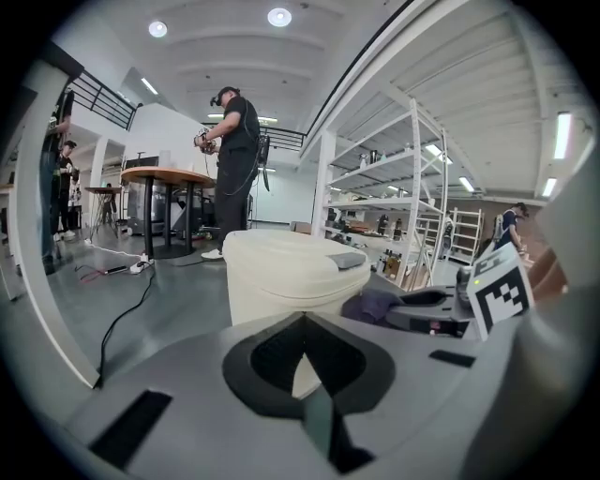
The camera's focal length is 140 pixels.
**What's the range from the camera to the bin at 280,272?
A. 67 mm B. 136 mm**
B.

**Is the point at 318,153 out past 5000 mm from the camera?
A. Yes B. No**
B.

**So which is further, the point at 292,156 or the point at 252,166?
A. the point at 292,156 B. the point at 252,166**
A.

**Estimate the camera's range to the point at 403,128.
A. 1830 mm B. 618 mm C. 1063 mm D. 359 mm**
C.

**Checking: how far is the point at 301,297 from my camera right now?
A. 133 mm B. 290 mm C. 61 mm**
A.

**the point at 219,242 further than 3000 mm from cam
A. No B. Yes**
A.

**How much distance separates the camera from the point at 427,279?
A. 642 mm B. 1263 mm**
B.

